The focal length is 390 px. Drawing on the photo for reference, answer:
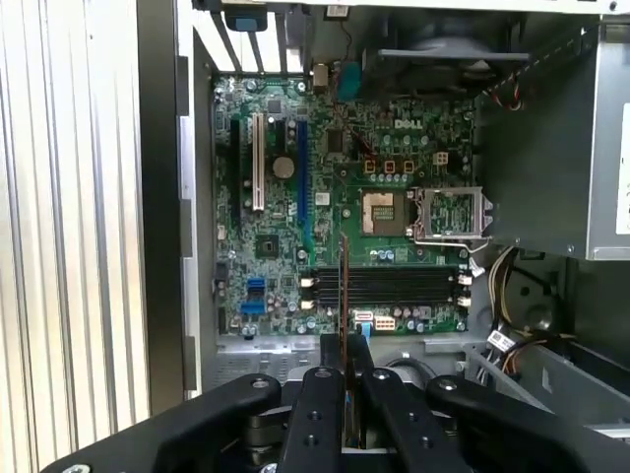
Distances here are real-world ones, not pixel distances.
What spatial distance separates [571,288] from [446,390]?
362 mm

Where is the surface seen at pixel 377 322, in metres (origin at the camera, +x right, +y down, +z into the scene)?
(0.058, 0.077, 0.369)

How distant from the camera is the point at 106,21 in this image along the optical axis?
0.356m

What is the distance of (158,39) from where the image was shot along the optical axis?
0.201 metres

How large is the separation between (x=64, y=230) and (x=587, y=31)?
44.5 centimetres

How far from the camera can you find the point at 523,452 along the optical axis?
0.089 meters

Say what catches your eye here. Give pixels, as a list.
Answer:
- ram [345,286]

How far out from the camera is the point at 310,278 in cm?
35.6

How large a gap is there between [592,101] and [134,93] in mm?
365

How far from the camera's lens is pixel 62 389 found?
38.6 cm

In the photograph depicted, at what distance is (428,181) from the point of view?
0.370 meters

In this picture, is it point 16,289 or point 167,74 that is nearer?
point 167,74

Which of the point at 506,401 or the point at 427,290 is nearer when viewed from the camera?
the point at 506,401

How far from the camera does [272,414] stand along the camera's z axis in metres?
0.101

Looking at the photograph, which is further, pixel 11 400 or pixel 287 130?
pixel 11 400

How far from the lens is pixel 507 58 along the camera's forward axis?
224 mm

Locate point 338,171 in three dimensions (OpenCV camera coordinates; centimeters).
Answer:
(2.1, -6.5, 36.6)

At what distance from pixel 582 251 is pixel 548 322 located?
19.3 centimetres
